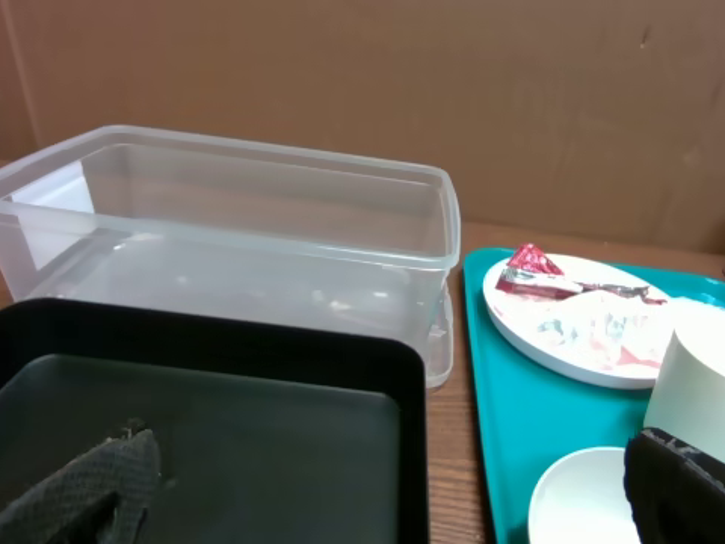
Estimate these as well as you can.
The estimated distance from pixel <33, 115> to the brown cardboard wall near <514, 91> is 23 in.
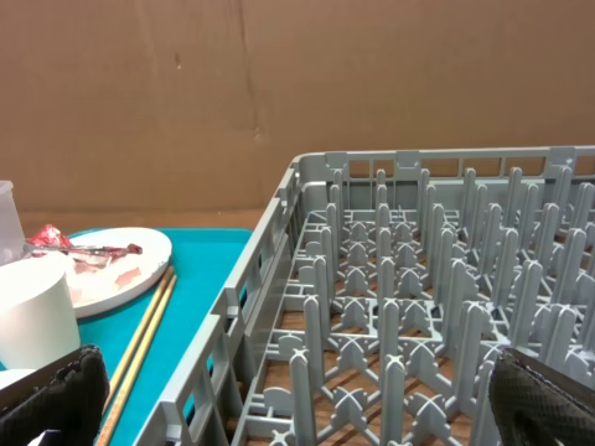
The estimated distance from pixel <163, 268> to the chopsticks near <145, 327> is 3 in.
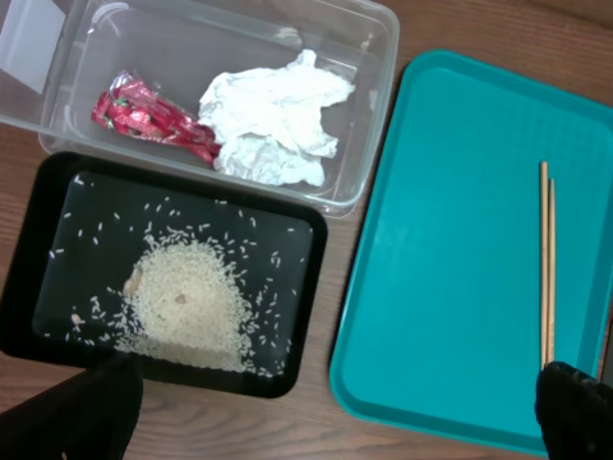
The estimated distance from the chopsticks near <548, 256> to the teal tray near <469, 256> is 4 in.
